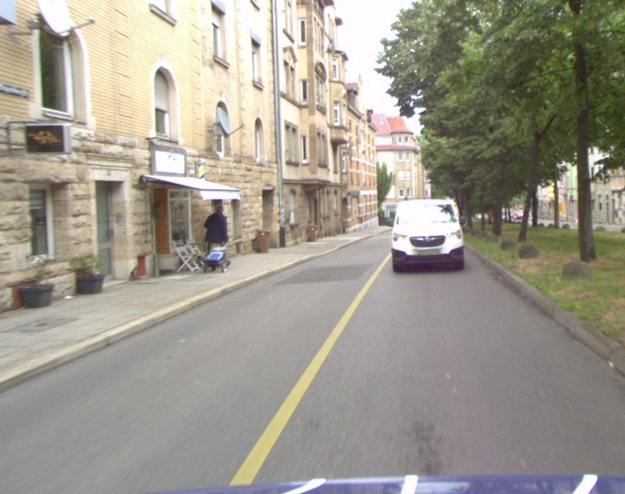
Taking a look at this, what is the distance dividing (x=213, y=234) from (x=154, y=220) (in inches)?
58.9

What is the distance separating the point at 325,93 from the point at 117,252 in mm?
20984

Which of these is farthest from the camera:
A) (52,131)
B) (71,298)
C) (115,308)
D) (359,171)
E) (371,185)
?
(371,185)

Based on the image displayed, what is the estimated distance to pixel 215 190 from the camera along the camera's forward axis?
50.7 ft

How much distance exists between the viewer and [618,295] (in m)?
7.28

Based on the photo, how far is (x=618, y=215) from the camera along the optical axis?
47.0 meters

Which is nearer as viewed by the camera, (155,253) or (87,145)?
(87,145)

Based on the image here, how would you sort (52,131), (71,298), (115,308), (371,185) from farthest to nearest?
1. (371,185)
2. (71,298)
3. (115,308)
4. (52,131)

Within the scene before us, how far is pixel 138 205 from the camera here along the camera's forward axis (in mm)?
13350

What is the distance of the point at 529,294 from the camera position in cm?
851

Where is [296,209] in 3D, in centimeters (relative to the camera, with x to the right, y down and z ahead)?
(-59, -199, 2803)

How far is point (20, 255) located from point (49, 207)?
141cm

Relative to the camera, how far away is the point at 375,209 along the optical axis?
60.5 meters

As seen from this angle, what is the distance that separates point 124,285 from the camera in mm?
12129

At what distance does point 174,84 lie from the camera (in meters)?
15.2

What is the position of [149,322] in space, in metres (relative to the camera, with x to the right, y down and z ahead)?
(-2.40, 1.13, 8.95)

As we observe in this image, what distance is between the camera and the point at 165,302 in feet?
35.5

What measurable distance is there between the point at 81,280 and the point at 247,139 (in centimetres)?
1065

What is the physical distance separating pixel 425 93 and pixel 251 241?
11.1m

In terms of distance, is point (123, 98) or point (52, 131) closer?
point (52, 131)

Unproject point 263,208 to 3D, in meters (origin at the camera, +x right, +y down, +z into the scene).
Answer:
(-1.80, -1.63, 22.65)

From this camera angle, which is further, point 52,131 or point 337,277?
point 337,277

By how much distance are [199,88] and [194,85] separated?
225 mm
